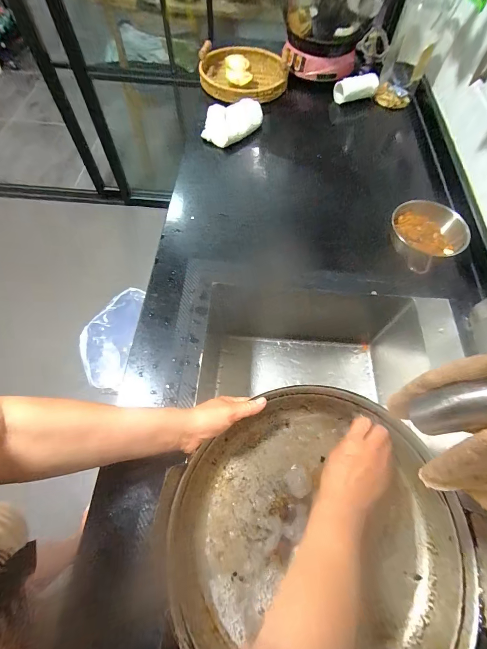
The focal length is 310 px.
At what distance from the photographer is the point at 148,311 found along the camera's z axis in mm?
503

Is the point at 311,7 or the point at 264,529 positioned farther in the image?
the point at 311,7

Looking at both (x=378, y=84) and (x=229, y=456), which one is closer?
(x=229, y=456)

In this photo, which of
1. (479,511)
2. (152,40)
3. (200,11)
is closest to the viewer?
(479,511)

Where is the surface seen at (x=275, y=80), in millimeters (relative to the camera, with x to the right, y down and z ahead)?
(82, -616, 782)

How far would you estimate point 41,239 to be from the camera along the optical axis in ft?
5.94

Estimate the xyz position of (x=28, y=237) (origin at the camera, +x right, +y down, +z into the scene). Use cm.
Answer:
(-123.9, -49.8, 180.1)

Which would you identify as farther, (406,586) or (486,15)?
(486,15)

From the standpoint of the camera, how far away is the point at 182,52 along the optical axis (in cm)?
161.6

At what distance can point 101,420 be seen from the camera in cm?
33.3

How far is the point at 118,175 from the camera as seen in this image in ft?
5.06

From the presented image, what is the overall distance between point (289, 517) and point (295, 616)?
5.62 inches

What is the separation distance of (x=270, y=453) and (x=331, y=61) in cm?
93.6

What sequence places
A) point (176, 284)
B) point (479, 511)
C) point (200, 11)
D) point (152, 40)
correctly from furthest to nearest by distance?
point (152, 40), point (200, 11), point (176, 284), point (479, 511)

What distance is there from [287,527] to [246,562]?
0.07m

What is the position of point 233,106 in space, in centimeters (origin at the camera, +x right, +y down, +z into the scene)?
(-2.2, -50.1, 71.3)

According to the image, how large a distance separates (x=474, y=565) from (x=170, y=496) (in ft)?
1.18

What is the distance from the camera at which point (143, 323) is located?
1.607ft

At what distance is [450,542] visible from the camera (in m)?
0.37

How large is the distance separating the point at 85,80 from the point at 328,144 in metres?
1.02

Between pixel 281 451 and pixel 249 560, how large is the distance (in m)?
0.14

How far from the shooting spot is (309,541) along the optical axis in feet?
1.06

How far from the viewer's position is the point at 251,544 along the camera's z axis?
38.5 cm
